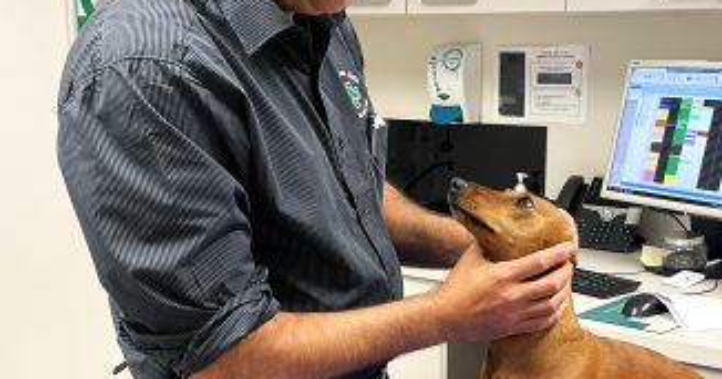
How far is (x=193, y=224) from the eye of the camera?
0.83m

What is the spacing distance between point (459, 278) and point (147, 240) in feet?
1.06

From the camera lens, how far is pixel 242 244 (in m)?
0.86

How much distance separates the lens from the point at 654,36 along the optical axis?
223cm

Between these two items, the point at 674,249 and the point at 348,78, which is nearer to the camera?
the point at 348,78

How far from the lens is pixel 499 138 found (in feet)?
7.94

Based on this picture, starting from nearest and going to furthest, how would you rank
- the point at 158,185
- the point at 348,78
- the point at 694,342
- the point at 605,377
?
the point at 158,185 < the point at 605,377 < the point at 348,78 < the point at 694,342

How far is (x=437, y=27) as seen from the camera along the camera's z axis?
2598 mm

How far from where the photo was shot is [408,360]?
7.14 ft

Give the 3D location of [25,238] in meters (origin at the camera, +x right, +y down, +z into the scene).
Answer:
(-0.81, 0.12, 2.17)

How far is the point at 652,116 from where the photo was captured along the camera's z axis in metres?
2.01

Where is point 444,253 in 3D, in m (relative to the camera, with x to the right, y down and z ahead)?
(0.12, 0.09, 1.24)

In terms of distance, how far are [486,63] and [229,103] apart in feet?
5.68

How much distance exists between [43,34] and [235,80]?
4.68ft

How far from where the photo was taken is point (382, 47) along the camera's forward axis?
2.73m

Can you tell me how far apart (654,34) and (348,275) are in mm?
1545

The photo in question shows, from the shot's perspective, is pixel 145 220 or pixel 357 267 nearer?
pixel 145 220

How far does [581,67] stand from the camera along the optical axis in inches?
92.9

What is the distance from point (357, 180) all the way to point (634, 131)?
3.85ft

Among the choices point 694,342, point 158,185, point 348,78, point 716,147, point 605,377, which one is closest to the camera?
point 158,185

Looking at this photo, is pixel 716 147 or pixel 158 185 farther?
pixel 716 147

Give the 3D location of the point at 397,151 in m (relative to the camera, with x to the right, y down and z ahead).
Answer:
(0.11, -0.11, 2.60)

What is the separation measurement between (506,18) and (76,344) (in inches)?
58.0
